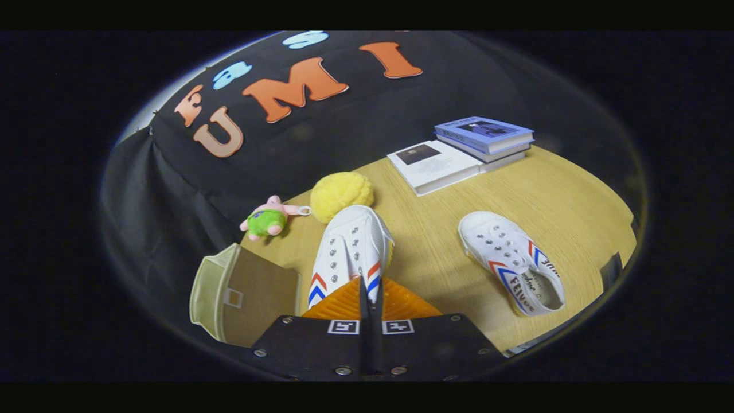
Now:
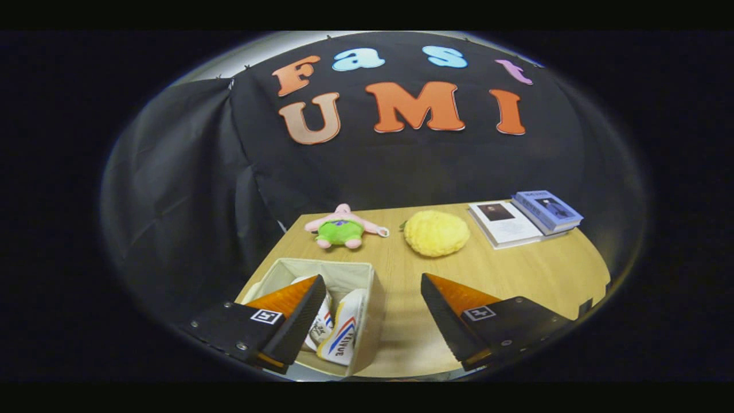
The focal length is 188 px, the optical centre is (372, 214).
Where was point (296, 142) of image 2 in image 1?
[220, 157]
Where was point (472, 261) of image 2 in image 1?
[389, 217]
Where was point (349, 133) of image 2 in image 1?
[251, 134]
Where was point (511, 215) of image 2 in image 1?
[436, 152]
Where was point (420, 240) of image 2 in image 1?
[313, 209]
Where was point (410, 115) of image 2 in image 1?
[289, 97]
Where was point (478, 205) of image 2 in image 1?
[397, 153]
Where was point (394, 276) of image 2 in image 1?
[307, 252]
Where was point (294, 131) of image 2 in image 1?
[212, 149]
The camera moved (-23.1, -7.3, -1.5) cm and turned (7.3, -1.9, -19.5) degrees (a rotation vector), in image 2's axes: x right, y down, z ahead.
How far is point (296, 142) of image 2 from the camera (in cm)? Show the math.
Same point in image 1: (220, 157)
Lens distortion: too large to triangulate
Estimated depth ≈ 71.2 cm
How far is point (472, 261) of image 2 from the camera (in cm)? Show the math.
Same point in image 1: (389, 217)
Lens distortion: too large to triangulate
Estimated depth ≈ 42.8 cm
